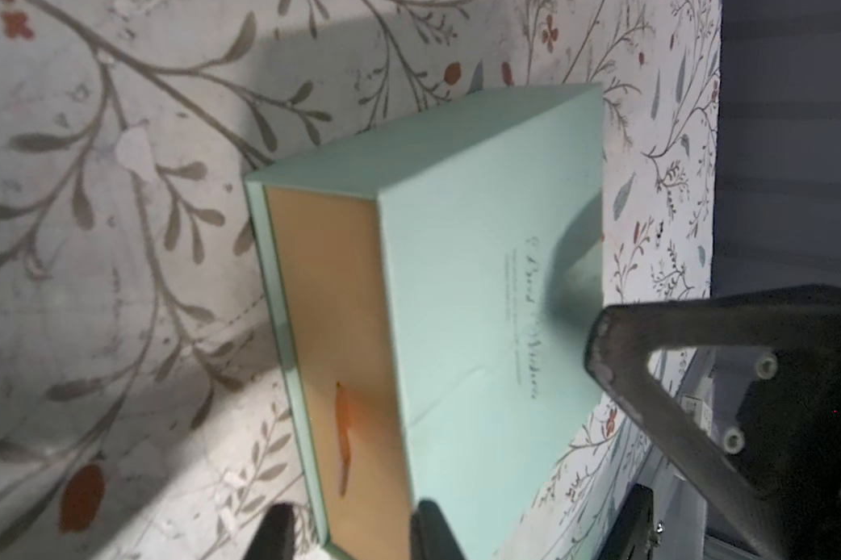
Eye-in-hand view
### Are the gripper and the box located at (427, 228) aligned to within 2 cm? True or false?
False

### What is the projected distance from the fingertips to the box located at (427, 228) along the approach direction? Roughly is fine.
Still 0.02 m.

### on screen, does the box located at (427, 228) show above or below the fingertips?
In the frame, the box located at (427, 228) is above the fingertips.

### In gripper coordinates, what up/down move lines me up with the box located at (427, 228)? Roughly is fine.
Go 0.05 m up.

